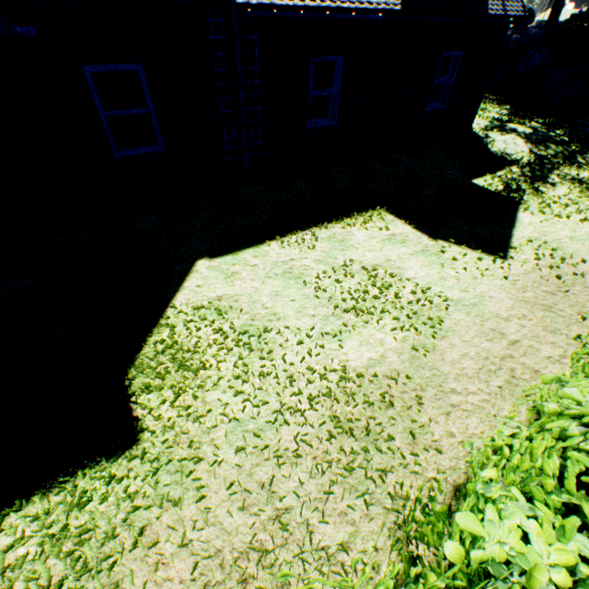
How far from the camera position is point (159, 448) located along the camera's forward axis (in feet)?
10.5

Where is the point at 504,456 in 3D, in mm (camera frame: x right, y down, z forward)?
(1362, 1052, 1907)

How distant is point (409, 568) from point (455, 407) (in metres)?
1.87

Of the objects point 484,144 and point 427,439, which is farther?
point 484,144

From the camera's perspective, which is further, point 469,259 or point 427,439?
point 469,259

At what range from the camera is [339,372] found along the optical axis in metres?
3.83

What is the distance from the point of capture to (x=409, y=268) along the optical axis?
5641 millimetres

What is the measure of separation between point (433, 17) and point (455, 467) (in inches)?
433

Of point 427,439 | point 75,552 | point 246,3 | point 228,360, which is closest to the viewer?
point 75,552

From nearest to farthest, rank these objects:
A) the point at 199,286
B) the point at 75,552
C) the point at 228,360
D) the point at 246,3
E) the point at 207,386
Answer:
the point at 75,552
the point at 207,386
the point at 228,360
the point at 199,286
the point at 246,3

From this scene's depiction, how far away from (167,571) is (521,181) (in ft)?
38.0

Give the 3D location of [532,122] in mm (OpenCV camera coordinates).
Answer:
(11164, -8055, 13820)

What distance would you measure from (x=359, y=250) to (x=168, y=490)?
4.91 metres

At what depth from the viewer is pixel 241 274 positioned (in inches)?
210

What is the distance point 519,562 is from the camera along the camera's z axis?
3.42 ft

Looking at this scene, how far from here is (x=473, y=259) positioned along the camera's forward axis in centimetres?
591

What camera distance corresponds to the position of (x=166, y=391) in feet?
12.1

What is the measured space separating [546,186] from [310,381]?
379 inches

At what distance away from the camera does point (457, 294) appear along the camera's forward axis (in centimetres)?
515

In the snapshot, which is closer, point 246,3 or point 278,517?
point 278,517

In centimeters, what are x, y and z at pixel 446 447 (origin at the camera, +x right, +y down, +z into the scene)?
(170, 171, 329)

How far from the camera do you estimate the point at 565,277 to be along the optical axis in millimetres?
5562

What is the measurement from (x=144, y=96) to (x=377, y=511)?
8.00 m
